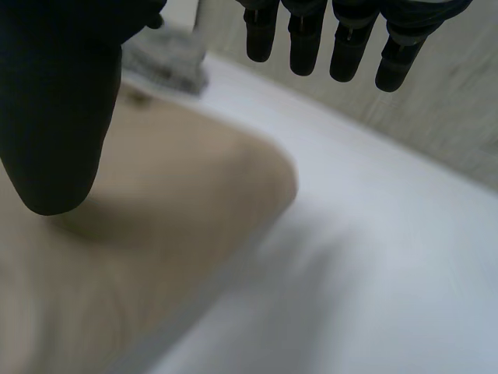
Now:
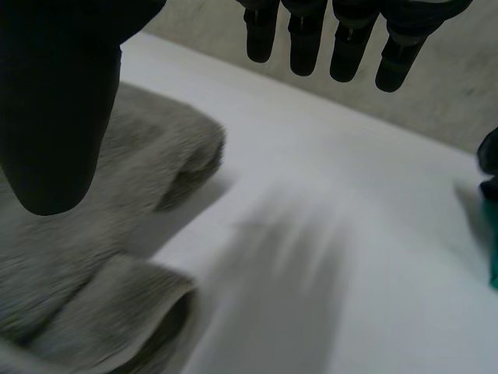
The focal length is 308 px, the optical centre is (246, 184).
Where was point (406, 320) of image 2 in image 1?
out of view
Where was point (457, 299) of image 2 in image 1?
out of view
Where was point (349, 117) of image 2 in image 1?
[468, 208]
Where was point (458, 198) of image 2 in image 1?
out of view
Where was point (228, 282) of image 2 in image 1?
out of view
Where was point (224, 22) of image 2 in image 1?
[319, 77]
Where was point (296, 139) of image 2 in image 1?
[410, 238]
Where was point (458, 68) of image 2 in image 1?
out of view
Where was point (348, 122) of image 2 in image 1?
[469, 216]
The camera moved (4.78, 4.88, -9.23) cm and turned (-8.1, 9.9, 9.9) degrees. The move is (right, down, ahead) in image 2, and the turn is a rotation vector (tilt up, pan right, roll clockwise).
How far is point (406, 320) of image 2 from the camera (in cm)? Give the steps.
Same point in image 1: out of view, so can't triangulate
Estimated depth: about 22.4 cm
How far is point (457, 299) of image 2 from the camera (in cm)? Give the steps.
Same point in image 1: out of view, so can't triangulate
Estimated depth: about 25.3 cm
